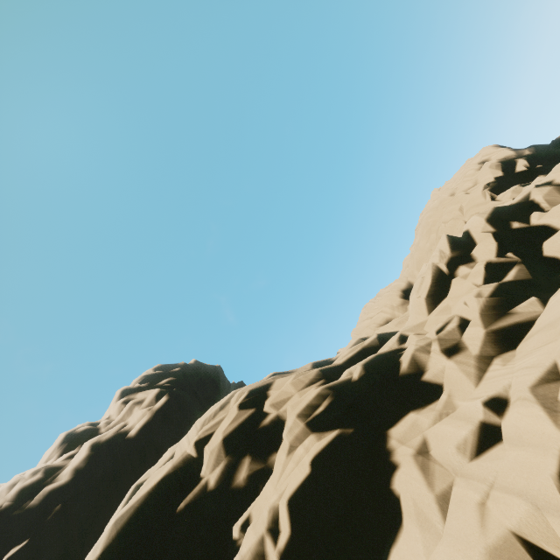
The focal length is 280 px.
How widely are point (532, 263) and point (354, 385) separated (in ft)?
30.6

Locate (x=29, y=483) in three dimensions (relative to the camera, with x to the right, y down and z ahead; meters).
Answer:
(-22.62, 18.36, 25.27)

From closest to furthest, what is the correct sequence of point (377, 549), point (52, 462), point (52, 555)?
1. point (377, 549)
2. point (52, 555)
3. point (52, 462)

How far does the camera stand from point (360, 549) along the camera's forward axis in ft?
24.5

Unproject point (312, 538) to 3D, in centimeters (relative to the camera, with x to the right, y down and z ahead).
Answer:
(91, 721, 780)

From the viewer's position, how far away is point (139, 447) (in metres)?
26.8

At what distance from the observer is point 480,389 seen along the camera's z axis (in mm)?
8422

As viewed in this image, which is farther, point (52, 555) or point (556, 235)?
point (52, 555)

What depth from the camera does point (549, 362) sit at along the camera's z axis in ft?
24.2

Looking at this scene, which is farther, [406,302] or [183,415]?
[183,415]

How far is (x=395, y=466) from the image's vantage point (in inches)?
322

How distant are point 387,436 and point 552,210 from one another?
1238cm

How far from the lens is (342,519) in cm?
802

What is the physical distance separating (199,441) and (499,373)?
1220cm

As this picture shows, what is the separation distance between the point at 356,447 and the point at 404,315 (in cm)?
1686

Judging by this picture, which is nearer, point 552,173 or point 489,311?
point 489,311

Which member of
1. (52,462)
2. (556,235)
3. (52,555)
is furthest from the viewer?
(52,462)

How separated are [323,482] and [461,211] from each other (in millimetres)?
19059

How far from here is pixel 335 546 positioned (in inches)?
302

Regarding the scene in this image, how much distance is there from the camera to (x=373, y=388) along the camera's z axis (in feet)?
35.1

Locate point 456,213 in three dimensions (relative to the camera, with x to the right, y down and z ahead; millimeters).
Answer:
(12338, -4623, 19594)

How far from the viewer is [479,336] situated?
9758mm

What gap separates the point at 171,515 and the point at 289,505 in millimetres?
5646
